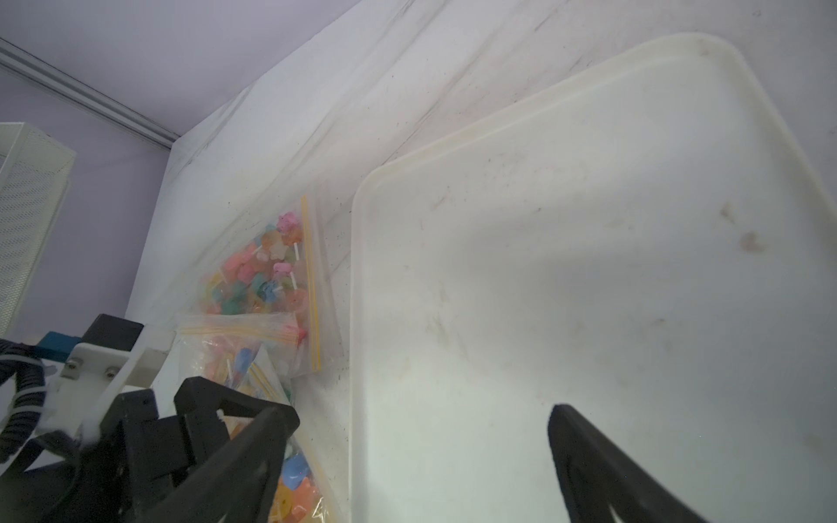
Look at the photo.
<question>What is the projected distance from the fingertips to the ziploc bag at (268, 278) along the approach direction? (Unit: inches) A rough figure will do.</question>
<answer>8</answer>
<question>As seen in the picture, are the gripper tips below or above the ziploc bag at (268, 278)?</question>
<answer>below</answer>
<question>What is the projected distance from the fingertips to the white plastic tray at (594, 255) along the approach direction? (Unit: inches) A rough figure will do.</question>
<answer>4</answer>
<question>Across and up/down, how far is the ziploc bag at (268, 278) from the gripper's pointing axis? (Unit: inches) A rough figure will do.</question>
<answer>left 6, then down 3</answer>
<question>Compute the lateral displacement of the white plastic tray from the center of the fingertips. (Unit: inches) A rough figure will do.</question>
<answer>right 4</answer>
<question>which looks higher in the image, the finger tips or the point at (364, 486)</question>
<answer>the finger tips</answer>
